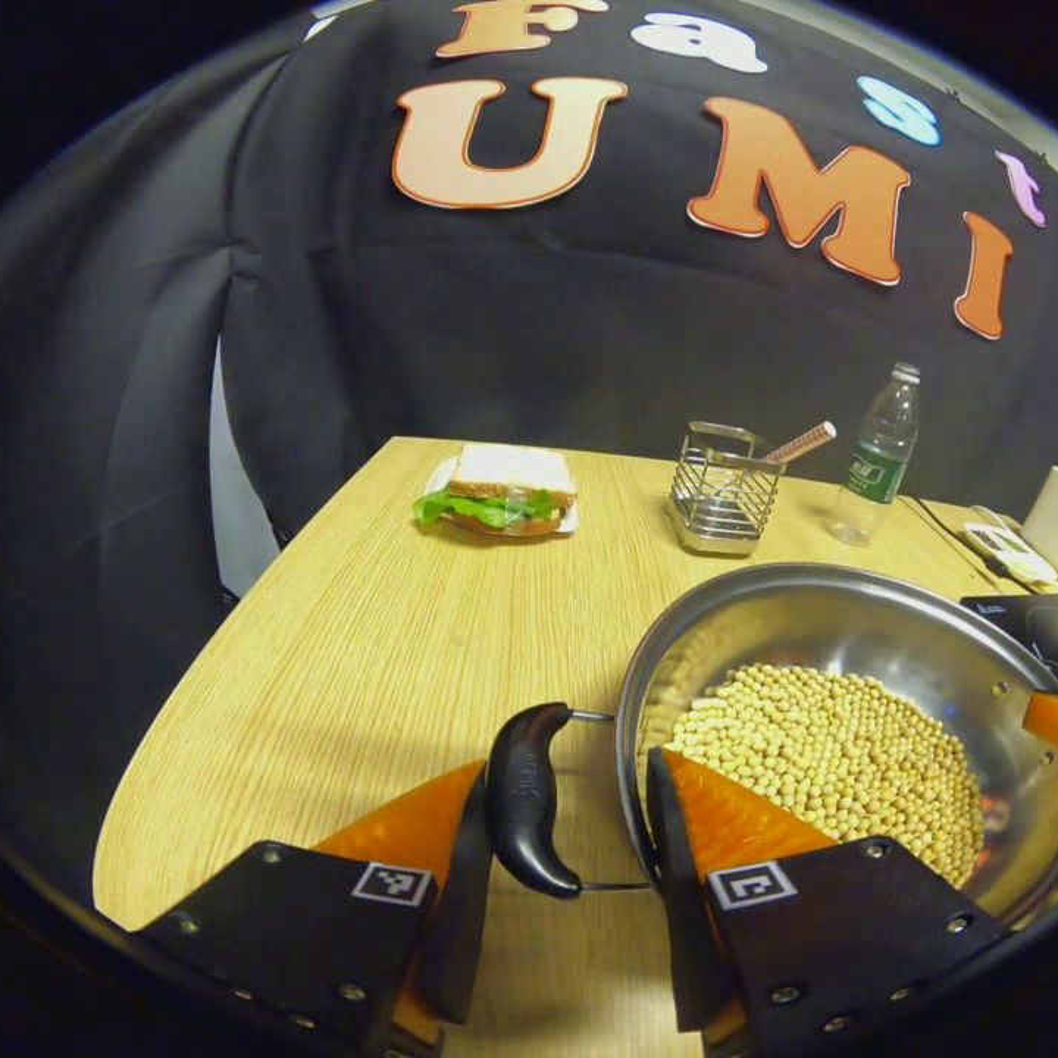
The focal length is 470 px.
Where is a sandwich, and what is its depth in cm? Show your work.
Position in the image: (504, 497)
Edge pixels: (448, 484), (576, 497)
Apparent span = √((576 - 448)² + (497 - 484)²) = 129 px
Actual span ≈ 10.4 cm
Distance = focal length · actual span / apparent span = 470 · 10.4 / 129 = 37.9 cm
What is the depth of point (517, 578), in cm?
33.7
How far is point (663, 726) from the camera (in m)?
0.198
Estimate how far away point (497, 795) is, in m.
0.106
